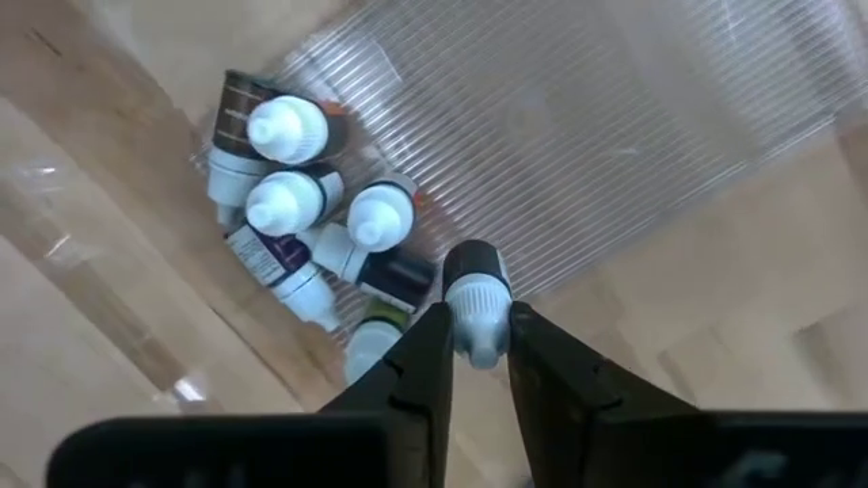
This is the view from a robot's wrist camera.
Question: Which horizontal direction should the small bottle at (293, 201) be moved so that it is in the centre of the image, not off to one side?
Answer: Right

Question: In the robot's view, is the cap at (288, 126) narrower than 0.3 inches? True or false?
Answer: False

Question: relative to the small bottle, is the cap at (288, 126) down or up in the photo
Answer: Up

